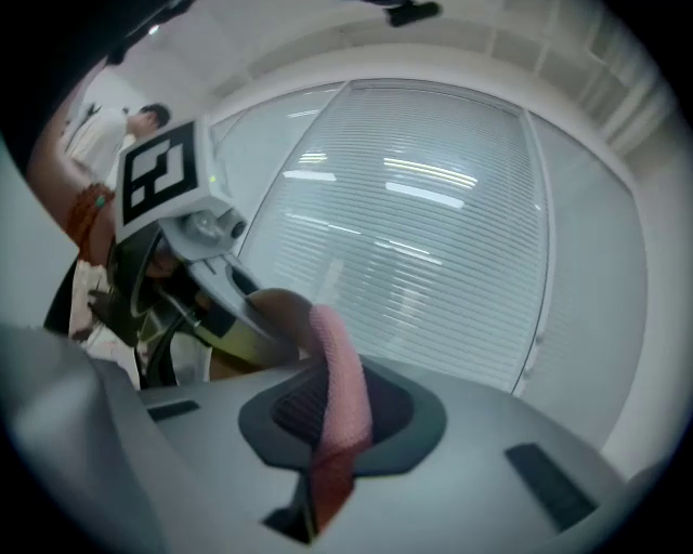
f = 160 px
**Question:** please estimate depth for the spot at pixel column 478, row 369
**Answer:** Its depth is about 32.5 centimetres.

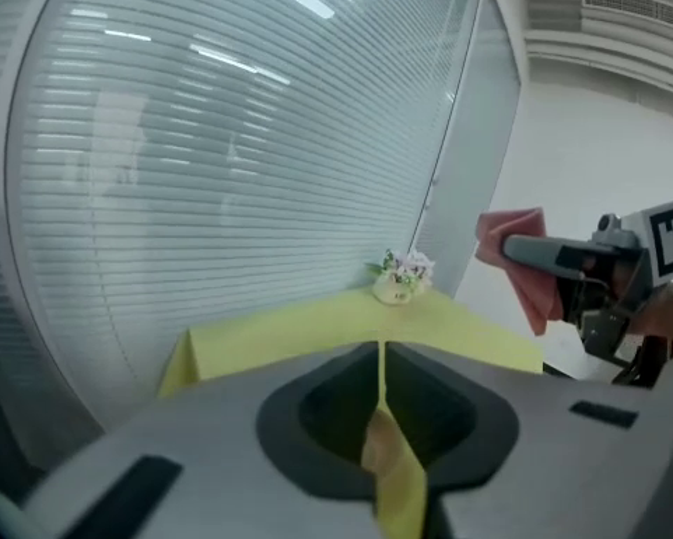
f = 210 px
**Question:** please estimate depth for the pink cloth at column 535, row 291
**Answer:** Its depth is about 13.8 centimetres.

